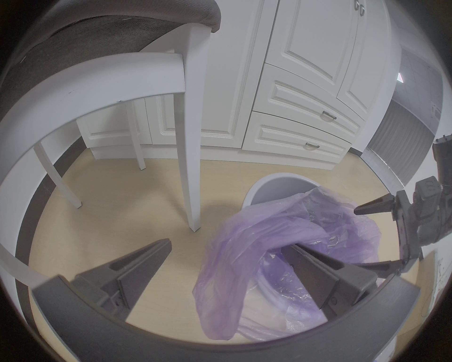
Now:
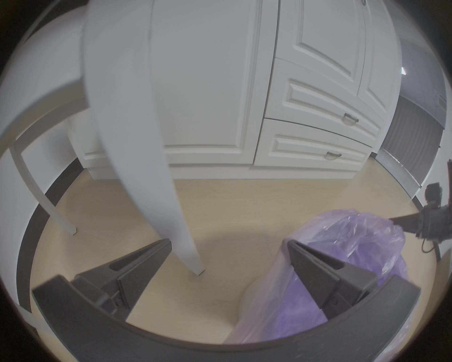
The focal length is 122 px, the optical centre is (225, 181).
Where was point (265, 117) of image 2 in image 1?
[253, 110]
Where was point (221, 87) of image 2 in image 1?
[219, 84]
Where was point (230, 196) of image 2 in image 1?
[221, 174]
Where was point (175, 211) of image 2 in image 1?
[197, 154]
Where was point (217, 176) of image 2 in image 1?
[211, 157]
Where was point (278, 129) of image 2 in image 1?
[263, 120]
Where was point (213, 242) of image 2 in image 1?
[206, 207]
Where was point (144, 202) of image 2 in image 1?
[187, 144]
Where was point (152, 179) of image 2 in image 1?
[194, 134]
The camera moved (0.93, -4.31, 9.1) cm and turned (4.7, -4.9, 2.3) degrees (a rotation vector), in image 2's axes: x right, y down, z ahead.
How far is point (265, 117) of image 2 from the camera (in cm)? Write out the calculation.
Same point in image 1: (253, 110)
Lens distortion: too large to triangulate
Estimated depth ≈ 34.3 cm
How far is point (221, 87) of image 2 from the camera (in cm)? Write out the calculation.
Same point in image 1: (219, 84)
Lens distortion: too large to triangulate
Estimated depth ≈ 27.9 cm
